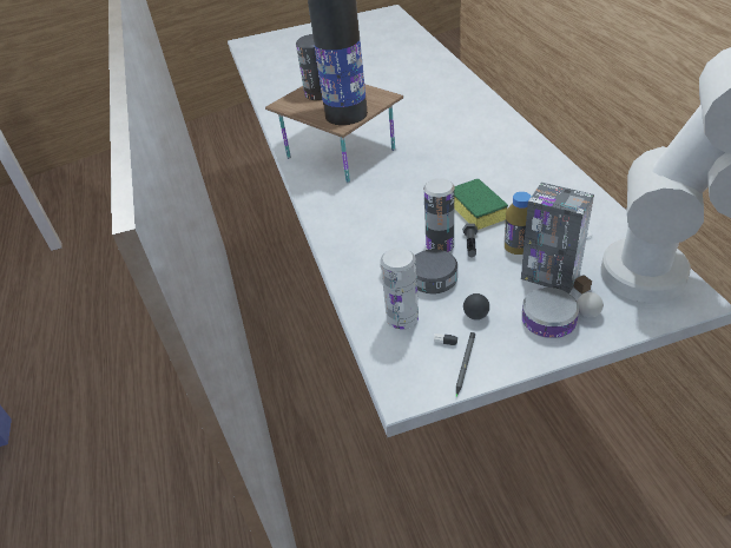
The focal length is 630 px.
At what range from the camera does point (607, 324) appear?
98.3cm

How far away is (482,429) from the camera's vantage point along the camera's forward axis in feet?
5.907

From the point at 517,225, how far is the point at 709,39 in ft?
1.765

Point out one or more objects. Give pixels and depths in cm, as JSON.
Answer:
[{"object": "can", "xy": [440, 215], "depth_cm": 108.1}, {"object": "pen", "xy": [465, 363], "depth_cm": 94.1}]

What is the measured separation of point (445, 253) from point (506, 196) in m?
0.250

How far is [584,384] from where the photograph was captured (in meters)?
1.881

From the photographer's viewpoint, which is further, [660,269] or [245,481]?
[660,269]

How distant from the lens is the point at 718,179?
2.719 feet

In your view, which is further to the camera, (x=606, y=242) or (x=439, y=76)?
(x=439, y=76)

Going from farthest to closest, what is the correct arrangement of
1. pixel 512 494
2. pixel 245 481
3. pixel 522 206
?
pixel 512 494, pixel 522 206, pixel 245 481

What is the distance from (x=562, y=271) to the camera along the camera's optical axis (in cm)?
101.7

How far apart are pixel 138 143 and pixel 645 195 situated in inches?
26.92

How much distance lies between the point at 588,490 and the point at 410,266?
1.043m

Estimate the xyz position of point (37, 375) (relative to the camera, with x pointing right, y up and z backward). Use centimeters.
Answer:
(-110.6, -34.2, -212.1)

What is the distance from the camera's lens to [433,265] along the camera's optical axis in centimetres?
107.1

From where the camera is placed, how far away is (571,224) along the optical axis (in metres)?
0.951

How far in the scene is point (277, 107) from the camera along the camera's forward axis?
1.351 m

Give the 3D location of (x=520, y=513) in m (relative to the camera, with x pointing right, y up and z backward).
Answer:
(0.397, -0.611, -1.607)
